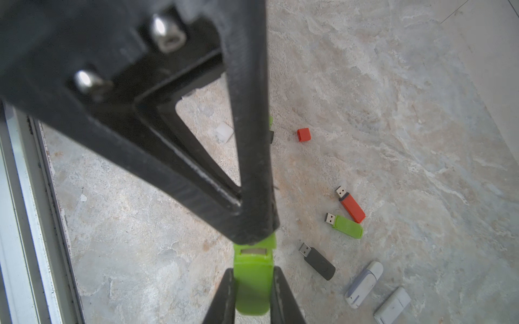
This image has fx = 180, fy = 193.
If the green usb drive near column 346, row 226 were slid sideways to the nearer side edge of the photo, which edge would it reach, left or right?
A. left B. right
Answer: B. right
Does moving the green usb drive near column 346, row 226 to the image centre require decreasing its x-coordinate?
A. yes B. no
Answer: A. yes
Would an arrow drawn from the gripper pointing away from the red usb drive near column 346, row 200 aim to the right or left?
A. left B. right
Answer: A. left
